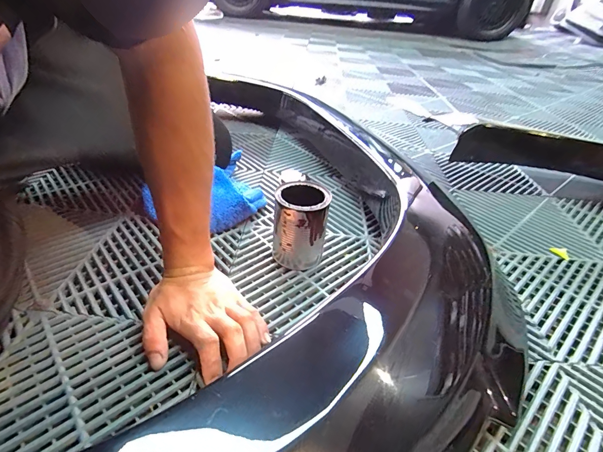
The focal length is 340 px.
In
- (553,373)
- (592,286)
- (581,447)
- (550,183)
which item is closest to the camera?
(581,447)

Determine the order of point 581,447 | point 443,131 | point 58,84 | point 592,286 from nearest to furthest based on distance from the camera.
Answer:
point 581,447 < point 58,84 < point 592,286 < point 443,131

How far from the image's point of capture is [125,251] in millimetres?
487

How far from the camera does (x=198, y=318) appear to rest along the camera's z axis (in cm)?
35.9

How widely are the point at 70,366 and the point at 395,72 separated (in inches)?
71.54

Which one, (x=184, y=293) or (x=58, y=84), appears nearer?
(x=184, y=293)

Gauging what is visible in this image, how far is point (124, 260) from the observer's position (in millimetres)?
472

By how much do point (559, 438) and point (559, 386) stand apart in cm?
6.0

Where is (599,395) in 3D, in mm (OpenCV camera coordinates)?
(317, 180, 360)

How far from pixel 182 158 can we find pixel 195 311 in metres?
0.16

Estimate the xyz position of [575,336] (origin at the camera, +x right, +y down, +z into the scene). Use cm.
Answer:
(34.2, 13.8, 42.3)

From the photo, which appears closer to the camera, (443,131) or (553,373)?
(553,373)

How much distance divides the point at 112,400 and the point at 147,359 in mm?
46

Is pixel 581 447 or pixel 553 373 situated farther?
pixel 553 373

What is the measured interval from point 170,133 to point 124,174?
0.39 meters

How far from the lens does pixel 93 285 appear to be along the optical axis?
1.413 feet

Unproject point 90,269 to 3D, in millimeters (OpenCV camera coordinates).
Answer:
(-282, 58, 453)

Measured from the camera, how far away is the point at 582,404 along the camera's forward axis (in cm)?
35.2

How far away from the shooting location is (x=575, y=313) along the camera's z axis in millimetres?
453

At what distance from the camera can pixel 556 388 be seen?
36.4 centimetres

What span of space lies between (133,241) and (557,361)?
1.873 feet

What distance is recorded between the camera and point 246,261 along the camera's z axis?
484mm

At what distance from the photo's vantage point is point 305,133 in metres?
0.86
